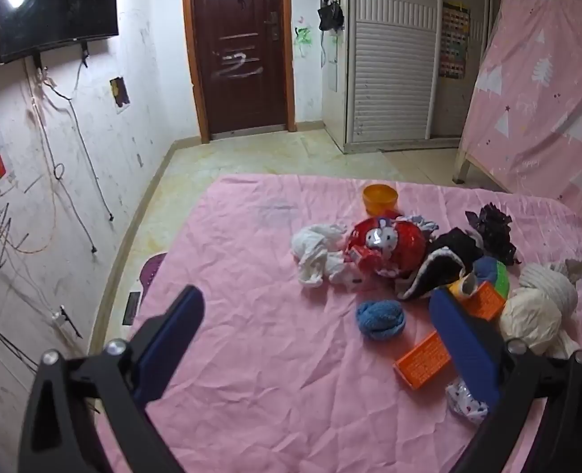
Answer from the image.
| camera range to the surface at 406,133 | 199.9 cm. |
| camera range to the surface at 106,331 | 96.1 cm. |
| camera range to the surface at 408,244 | 19.4 cm. |
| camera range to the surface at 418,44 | 148.9 cm. |
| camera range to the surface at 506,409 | 4.0 cm. |
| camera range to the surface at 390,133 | 198.2 cm. |
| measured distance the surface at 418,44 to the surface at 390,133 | 76.5 cm. |
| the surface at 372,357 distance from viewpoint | 18.1 cm. |
